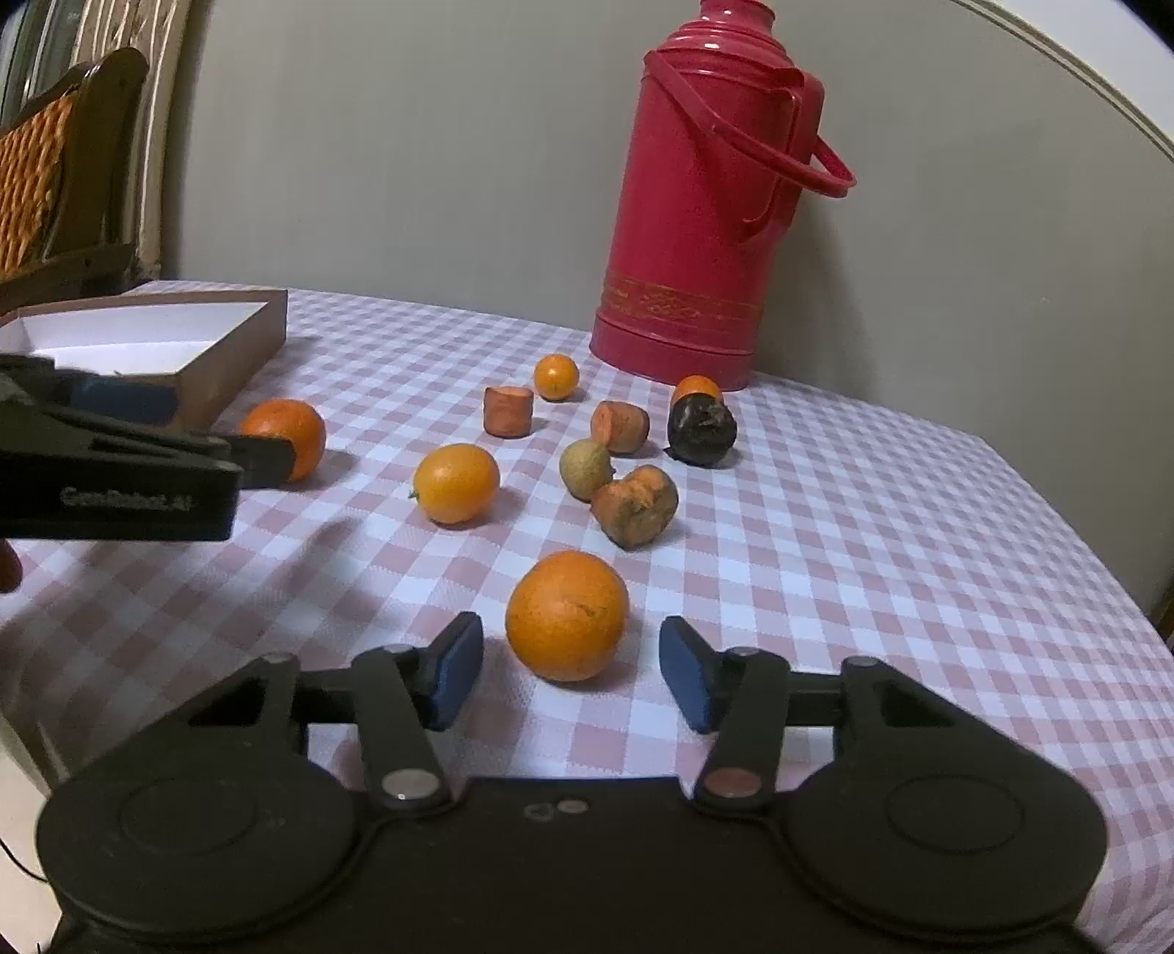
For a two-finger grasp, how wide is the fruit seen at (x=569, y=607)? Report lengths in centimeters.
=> Roughly 3.4 cm.
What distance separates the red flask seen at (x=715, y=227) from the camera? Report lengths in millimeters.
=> The red flask seen at (x=715, y=227) sits about 383 mm away.
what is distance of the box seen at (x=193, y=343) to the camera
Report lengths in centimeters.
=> That's 37.0 cm.
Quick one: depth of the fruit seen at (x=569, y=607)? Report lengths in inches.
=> 5.8 in from the camera.
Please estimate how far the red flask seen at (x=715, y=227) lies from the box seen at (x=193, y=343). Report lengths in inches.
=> Approximately 17.5 in.
